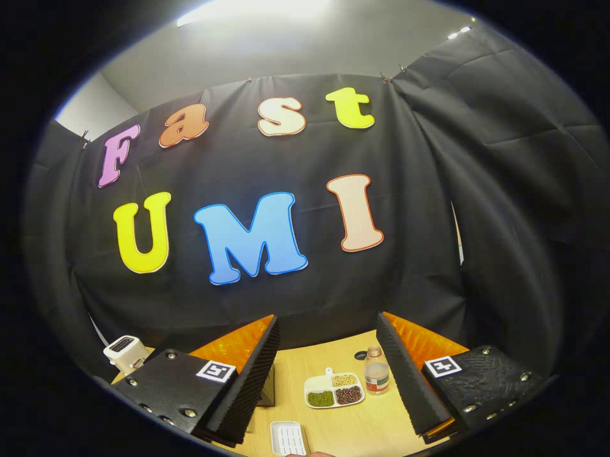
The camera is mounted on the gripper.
* **depth of point 350,90:** 70.7 cm
* **depth to point 341,324:** 63.3 cm
* **point 222,321/point 371,167 farther from lens:** Point 371,167
* **camera-to-point 205,174 distance:** 61.0 cm
* **point 384,303/point 489,175 closer to camera:** Point 489,175
